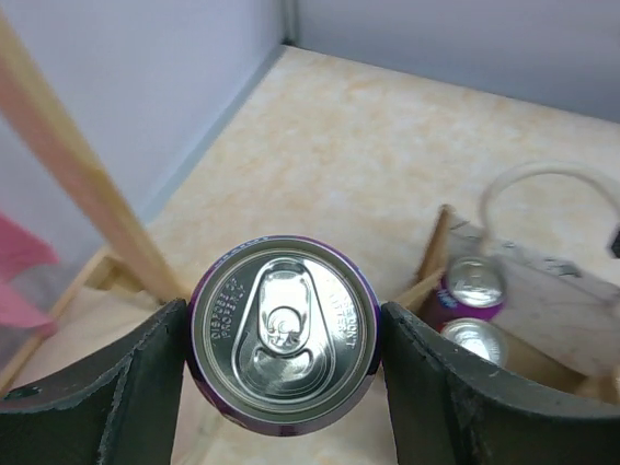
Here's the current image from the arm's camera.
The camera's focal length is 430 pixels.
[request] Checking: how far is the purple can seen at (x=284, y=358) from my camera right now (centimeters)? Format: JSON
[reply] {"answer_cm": 12.3}
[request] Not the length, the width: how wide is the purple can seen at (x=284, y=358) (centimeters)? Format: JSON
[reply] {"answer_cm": 5.5}
